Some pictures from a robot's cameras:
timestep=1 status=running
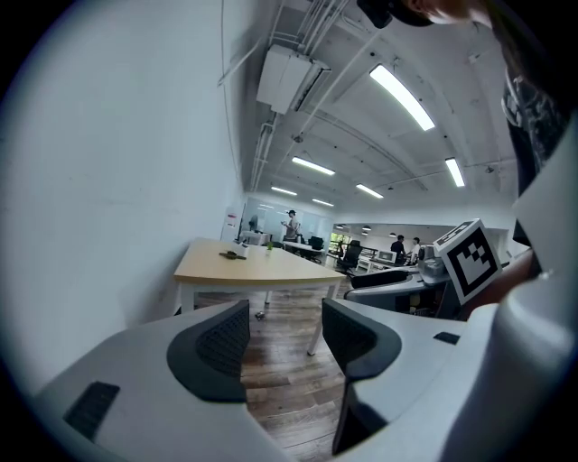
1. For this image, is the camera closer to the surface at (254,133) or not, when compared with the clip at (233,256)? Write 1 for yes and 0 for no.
0
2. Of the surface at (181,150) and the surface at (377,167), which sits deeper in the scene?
The surface at (377,167).
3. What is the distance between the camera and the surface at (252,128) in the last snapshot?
2.95 meters.
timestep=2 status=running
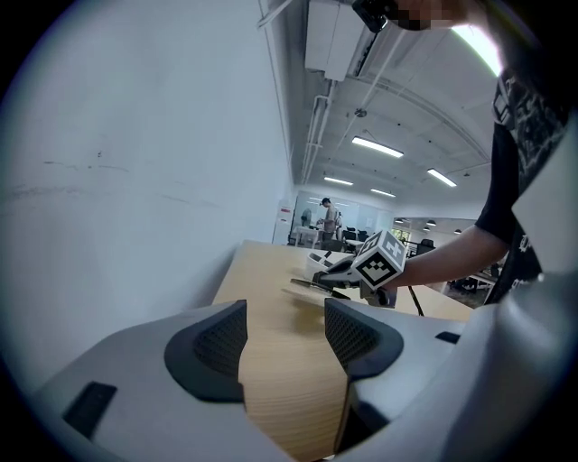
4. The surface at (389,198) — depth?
4.58 meters.
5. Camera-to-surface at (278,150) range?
1.74 meters.
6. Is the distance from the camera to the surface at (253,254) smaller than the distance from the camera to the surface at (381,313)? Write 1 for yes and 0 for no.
0
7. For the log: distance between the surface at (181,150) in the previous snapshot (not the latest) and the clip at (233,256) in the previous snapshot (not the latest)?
0.79 meters.
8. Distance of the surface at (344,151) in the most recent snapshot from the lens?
4.03 meters.
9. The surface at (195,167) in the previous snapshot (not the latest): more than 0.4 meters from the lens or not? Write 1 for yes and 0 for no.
1
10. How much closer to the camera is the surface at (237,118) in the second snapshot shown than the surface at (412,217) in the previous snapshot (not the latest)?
3.42 meters.
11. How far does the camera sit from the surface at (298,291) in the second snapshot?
0.41 meters.
